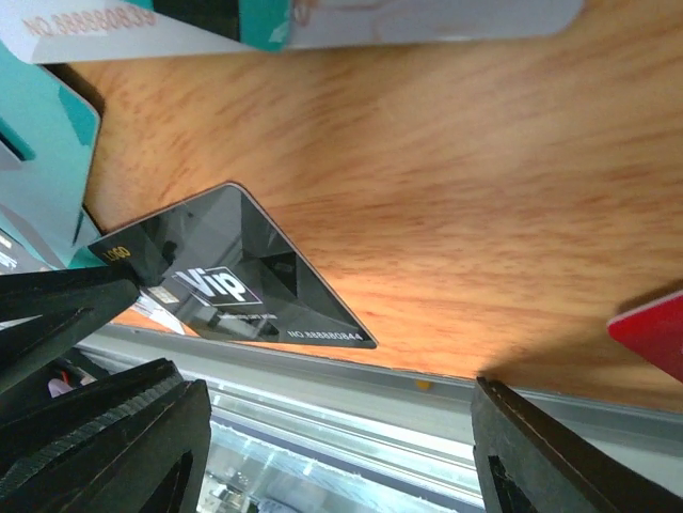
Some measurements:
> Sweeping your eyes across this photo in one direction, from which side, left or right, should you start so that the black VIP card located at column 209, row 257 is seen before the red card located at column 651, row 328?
left
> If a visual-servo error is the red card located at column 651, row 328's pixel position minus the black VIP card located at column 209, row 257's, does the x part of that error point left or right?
right
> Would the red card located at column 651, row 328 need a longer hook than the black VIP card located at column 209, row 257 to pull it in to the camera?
no
